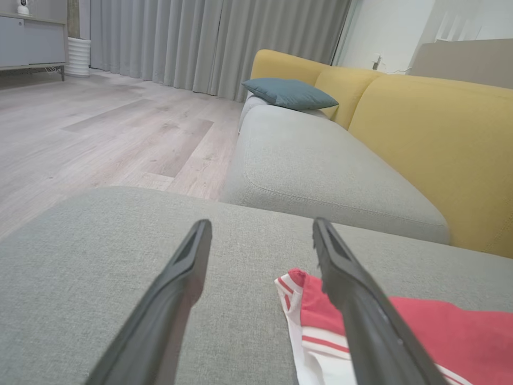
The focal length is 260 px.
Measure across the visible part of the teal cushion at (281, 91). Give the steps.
Physical size ≈ 64.1 cm
Opposite edges: (242, 83), (337, 104)
Size in the image = √((337 − 242)² + (104 − 83)²) = 97 px
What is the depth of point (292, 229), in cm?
38.2
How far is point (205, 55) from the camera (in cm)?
326.8
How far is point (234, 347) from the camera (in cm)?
20.1
